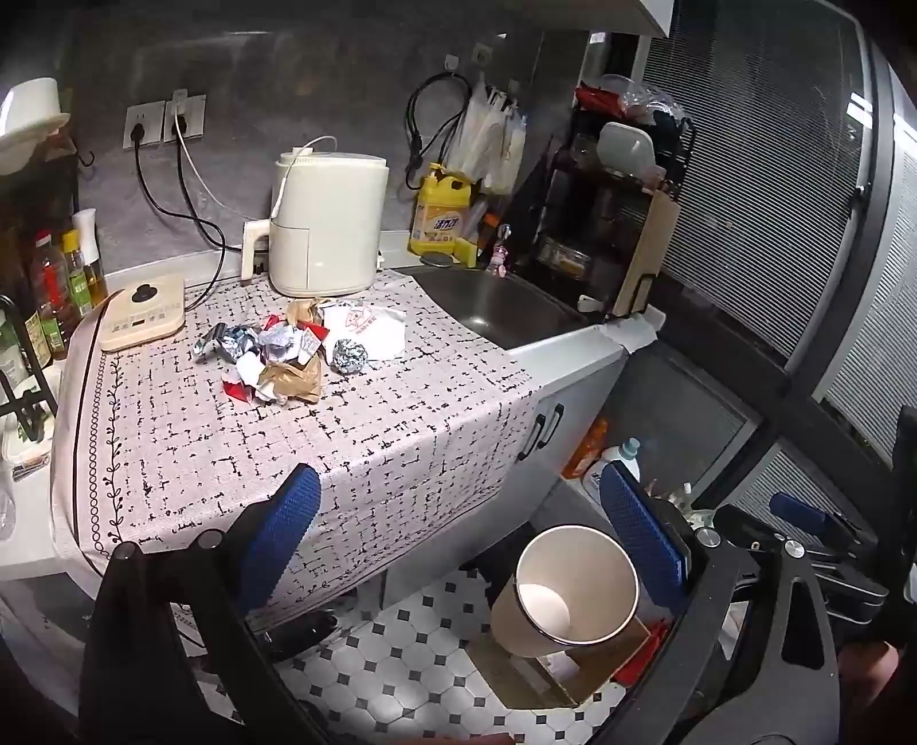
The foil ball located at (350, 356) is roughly 1.8 inches across.
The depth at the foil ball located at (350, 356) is 17.1 inches.
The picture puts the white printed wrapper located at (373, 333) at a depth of 18.9 inches.
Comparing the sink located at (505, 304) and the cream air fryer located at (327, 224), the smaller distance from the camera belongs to the cream air fryer.
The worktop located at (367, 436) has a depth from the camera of 14.6 inches.
